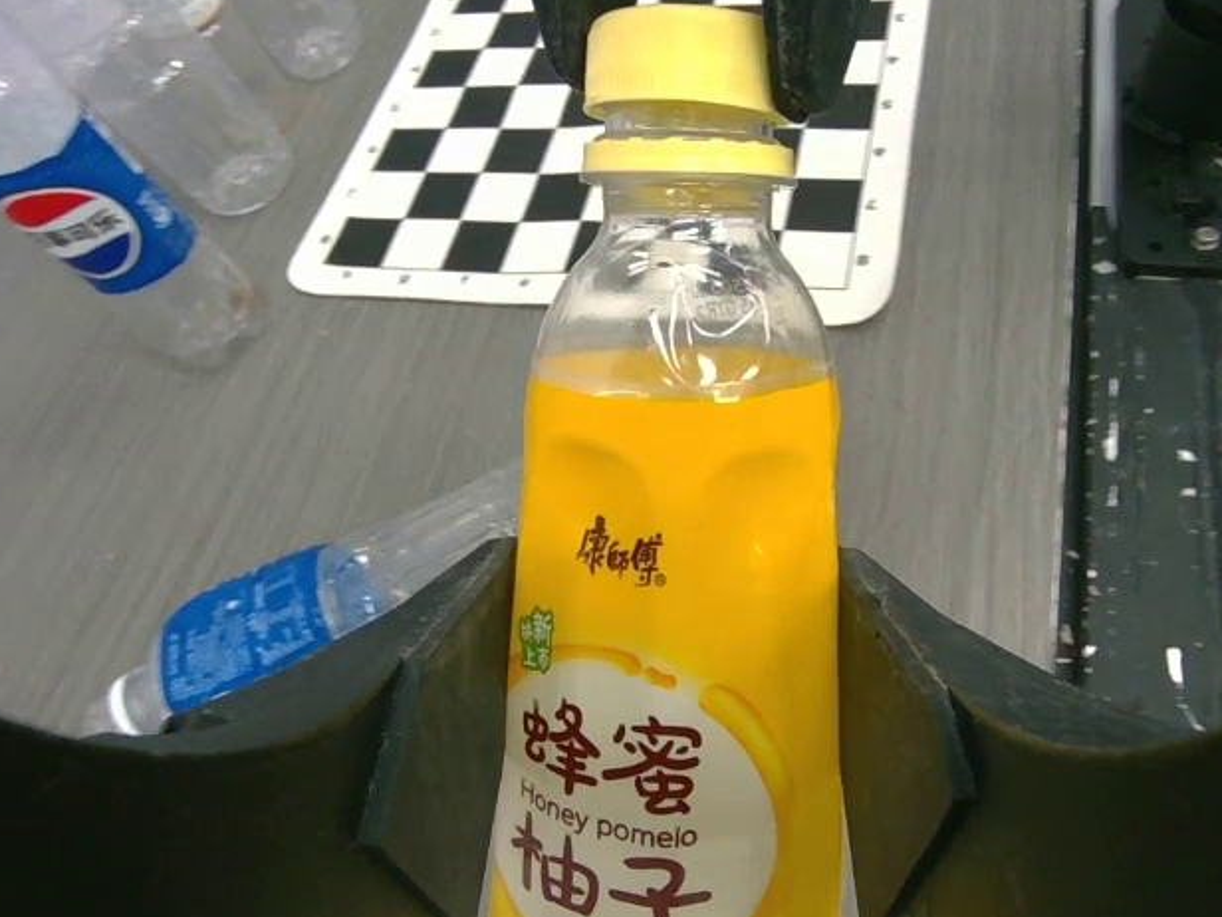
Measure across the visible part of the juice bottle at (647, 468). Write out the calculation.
True size ≈ 4.5 cm
Endpoints: (524, 468), (834, 468)
Size in the image = 834 - 524 = 310 px
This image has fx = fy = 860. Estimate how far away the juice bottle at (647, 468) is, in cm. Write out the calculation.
Depth = focal length * true size / size in the image = 860 * 4.5 / 310 = 12.5 cm
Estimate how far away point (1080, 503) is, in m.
0.35
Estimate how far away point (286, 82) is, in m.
0.58
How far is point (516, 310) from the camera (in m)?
0.45
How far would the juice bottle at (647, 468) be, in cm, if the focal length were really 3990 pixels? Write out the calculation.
Depth = focal length * true size / size in the image = 3990 * 4.5 / 310 = 57.9 cm
